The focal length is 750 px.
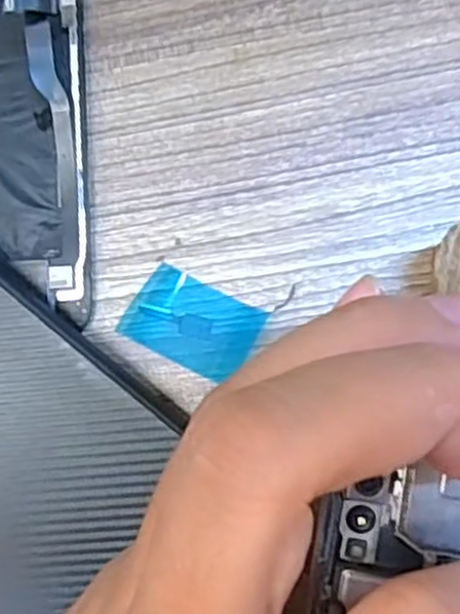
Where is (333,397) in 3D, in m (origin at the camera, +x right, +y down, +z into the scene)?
(0.015, 0.013, 0.108)

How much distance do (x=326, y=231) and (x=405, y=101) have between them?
0.129ft

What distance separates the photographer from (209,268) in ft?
0.668

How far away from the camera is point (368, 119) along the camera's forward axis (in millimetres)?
205

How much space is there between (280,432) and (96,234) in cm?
11.7

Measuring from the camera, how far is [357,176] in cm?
20.4

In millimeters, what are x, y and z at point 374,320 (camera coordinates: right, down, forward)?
(25, 3, 135)

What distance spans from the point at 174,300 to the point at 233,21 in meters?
0.077

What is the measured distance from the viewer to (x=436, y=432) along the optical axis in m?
0.113

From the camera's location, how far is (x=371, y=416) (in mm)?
108

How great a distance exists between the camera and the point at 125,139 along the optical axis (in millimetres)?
208

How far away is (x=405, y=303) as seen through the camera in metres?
0.138

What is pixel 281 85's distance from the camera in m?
0.207

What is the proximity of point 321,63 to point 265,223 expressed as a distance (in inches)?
1.75

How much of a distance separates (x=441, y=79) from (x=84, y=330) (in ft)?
0.373

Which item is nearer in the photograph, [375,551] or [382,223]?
[375,551]

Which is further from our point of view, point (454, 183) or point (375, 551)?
point (454, 183)

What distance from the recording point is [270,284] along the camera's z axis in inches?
7.96

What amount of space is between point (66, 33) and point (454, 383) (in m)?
0.146

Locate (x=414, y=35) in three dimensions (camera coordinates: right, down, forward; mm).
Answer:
(47, -70, 206)
